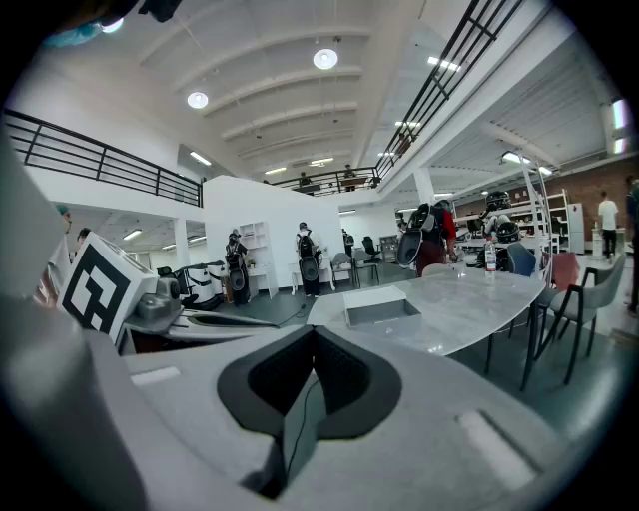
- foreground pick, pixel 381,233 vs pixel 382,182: Pixel 382,182
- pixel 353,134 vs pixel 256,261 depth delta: 1.54 m
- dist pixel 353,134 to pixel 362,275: 5.76 m
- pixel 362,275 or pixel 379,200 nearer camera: Pixel 362,275
